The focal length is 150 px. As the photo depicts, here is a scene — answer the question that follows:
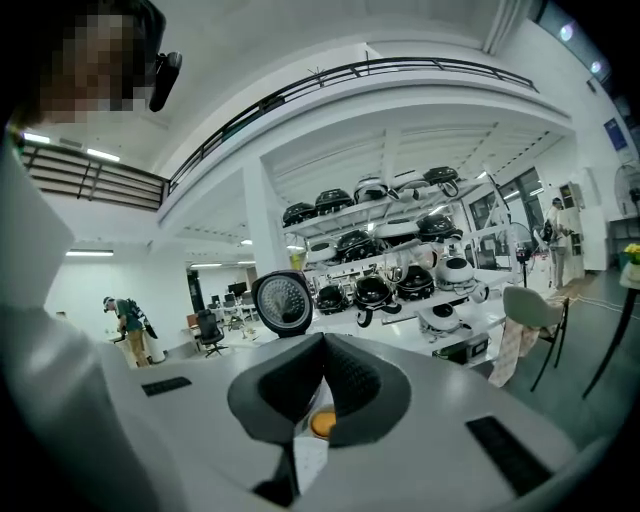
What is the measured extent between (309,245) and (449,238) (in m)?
1.495

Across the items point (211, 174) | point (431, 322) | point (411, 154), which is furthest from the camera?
point (411, 154)

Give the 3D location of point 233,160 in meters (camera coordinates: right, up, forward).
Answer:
(-1.014, 1.136, 1.360)

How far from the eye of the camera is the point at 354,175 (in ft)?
8.019

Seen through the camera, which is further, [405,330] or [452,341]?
[405,330]

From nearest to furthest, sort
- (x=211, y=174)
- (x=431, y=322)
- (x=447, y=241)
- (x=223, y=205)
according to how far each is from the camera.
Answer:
(x=447, y=241)
(x=431, y=322)
(x=211, y=174)
(x=223, y=205)

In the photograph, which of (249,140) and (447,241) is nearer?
(447,241)

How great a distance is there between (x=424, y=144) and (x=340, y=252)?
2.279m

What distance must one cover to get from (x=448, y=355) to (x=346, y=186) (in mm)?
3042

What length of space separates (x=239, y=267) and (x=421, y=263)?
6424 millimetres

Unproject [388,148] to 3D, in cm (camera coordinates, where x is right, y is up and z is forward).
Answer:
(89.9, 157.8, 172.2)

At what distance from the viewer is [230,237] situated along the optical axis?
3.764 meters

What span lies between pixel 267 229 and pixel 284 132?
39.07 inches

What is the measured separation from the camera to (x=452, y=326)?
99.4 centimetres

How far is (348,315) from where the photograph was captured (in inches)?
49.48

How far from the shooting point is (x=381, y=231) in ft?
3.792

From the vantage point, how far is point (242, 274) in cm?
590.2

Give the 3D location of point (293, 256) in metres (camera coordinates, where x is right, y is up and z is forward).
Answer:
(-0.271, 0.045, 1.324)

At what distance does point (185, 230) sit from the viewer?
249.0 cm

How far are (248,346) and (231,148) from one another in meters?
2.272

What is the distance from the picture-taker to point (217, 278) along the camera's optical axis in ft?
16.872

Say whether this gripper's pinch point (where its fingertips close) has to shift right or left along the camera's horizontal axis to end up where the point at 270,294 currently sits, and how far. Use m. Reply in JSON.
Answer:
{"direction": "left", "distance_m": 0.222}

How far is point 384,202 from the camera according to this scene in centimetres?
107.7

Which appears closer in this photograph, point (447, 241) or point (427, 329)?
point (447, 241)

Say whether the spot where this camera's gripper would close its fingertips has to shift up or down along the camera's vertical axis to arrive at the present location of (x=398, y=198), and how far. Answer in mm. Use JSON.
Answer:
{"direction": "up", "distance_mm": 526}

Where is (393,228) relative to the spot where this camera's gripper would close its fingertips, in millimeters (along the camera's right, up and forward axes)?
(523, 299, 941)

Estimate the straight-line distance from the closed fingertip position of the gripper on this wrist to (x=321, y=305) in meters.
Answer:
1.313
